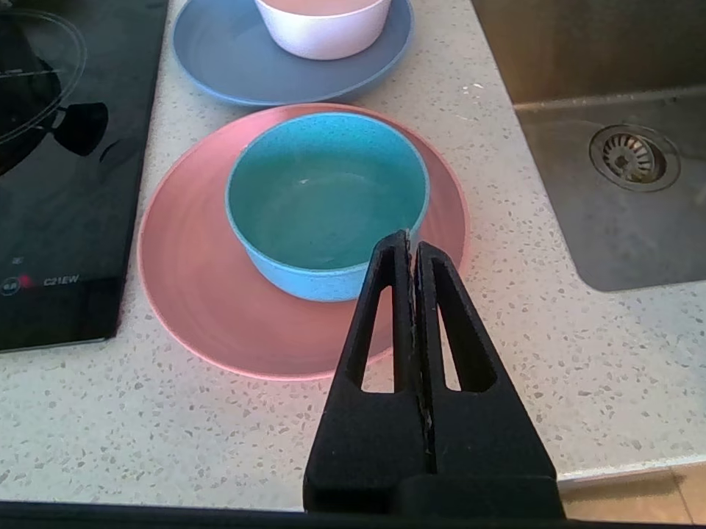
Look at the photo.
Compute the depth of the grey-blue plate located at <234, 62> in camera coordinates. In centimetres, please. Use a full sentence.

The estimated depth of the grey-blue plate located at <234, 62> from the camera is 38.3 cm.

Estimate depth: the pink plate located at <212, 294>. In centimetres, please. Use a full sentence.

Looking through the camera, the pink plate located at <212, 294> is about 28.6 cm away.

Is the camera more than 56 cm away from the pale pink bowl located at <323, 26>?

No

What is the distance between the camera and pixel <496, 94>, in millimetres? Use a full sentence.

Pixel <496, 94> lies at roughly 379 mm from the camera.

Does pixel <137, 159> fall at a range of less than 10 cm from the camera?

No

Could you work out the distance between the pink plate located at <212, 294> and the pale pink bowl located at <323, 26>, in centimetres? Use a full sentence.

The 3D distance between the pink plate located at <212, 294> and the pale pink bowl located at <323, 26> comes to 21.8 cm.

